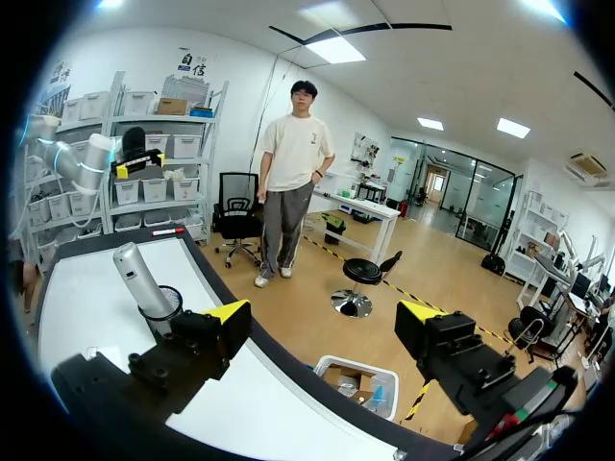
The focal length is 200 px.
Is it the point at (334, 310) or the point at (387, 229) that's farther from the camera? point at (387, 229)
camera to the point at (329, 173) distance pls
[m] 2.19
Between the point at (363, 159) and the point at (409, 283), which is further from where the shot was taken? point at (363, 159)
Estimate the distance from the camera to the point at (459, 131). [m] 3.53
